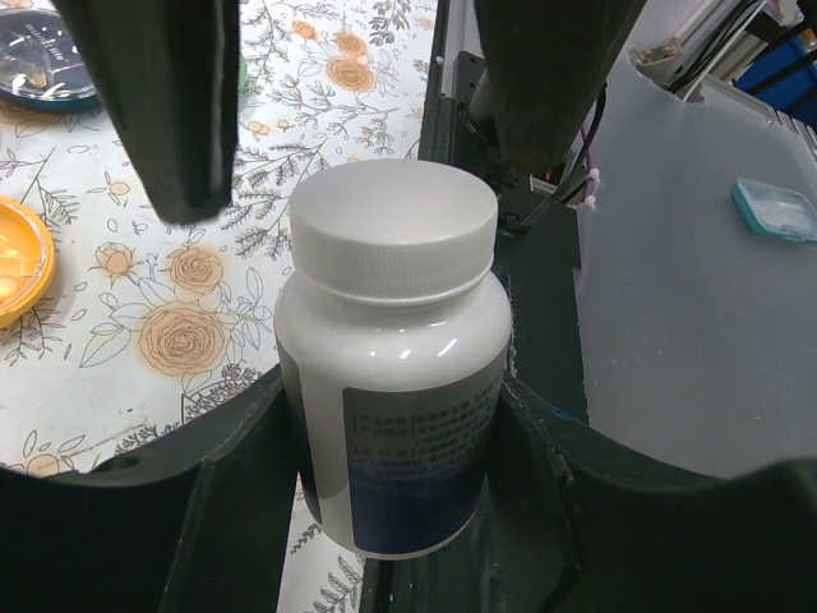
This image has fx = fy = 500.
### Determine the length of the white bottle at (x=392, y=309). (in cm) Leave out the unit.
9.2

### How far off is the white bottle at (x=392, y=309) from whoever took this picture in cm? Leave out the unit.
8.5

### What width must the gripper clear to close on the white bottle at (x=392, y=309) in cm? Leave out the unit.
4.5

